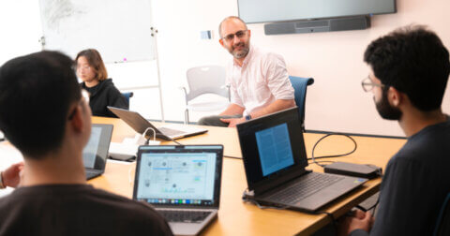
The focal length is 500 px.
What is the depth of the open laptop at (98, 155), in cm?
228.5
